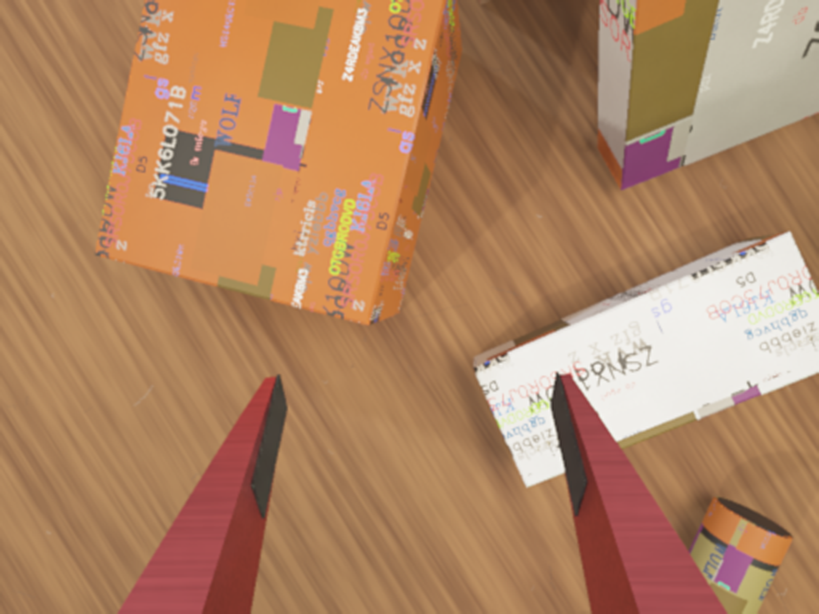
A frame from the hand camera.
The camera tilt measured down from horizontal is 82°.
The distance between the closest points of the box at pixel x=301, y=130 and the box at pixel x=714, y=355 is 3 cm.
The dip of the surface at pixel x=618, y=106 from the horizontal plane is 90°.
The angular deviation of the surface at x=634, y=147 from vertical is 27°.
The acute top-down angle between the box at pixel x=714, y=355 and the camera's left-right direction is 24°.
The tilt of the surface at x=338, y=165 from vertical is 90°.
